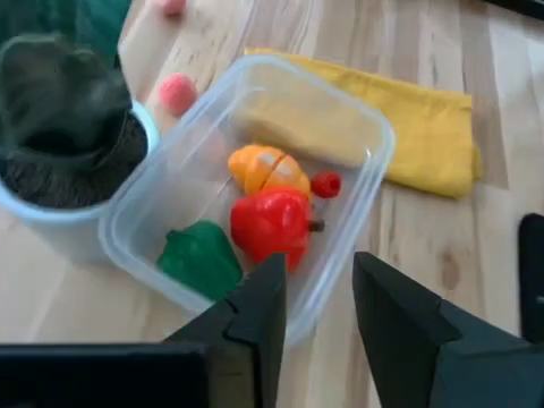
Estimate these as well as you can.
[request] The spot at pixel (338, 291) closer than 14 centimeters to the lens?
[reply] no
[request] Does the spot at pixel (101, 237) lie farther from the camera than the spot at pixel (78, 129)?
[reply] yes
[request] Tell me which of the spot at pixel (247, 246) and the spot at pixel (134, 262) is more distant from the lens.
[reply] spot at pixel (247, 246)
[request] How far does the spot at pixel (177, 269) lie from the point of view of this shot (cm)? Leave out the unit.
[reply] 24.3
[request] What's the distance to the spot at pixel (483, 204) from the camera position (cm)? Leave out the unit.
[reply] 34.1
[request] Checking: how far is the spot at pixel (101, 237) from the spot at pixel (247, 246) (cm)? Leave out the unit.
[reply] 9.4
